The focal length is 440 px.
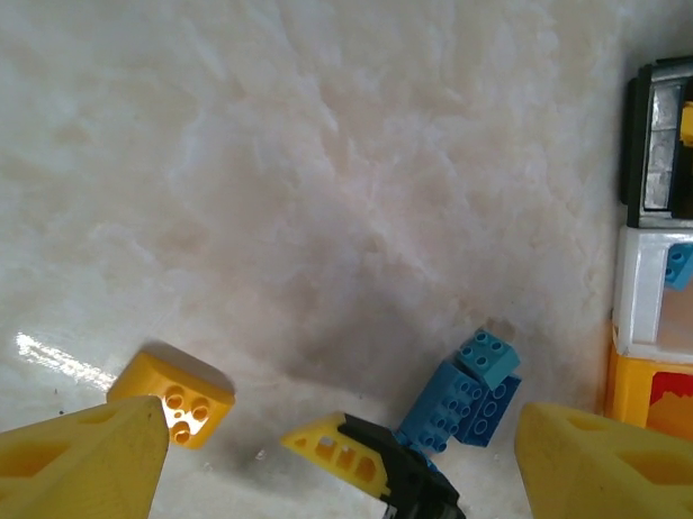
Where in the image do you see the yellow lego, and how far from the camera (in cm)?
(172, 397), 23.1 cm

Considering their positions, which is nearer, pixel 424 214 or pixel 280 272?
pixel 280 272

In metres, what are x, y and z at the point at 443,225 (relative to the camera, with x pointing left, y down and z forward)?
(-0.066, -0.023, 0.304)

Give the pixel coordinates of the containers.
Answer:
[662,290]

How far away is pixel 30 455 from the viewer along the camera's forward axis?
0.231 feet

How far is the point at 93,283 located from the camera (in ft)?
0.71

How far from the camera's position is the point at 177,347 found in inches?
9.61

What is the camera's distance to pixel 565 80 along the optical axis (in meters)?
0.32

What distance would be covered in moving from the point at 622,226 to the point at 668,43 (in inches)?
5.83

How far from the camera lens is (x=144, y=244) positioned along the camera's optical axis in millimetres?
222

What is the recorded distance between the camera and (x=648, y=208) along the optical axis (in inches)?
13.47

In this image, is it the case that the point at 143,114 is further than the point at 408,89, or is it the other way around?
the point at 408,89

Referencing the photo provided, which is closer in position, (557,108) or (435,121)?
(435,121)

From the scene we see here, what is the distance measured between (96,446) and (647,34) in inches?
17.10

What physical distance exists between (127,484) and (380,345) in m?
0.24

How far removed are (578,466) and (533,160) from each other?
291mm

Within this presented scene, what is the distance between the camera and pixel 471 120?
0.953 ft

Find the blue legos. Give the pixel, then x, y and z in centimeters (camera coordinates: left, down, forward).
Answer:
(465, 397), at (-8.9, 10.4, 33.4)

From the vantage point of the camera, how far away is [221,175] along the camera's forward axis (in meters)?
0.23

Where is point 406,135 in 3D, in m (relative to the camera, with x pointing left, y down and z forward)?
(-0.037, -0.076, 0.272)
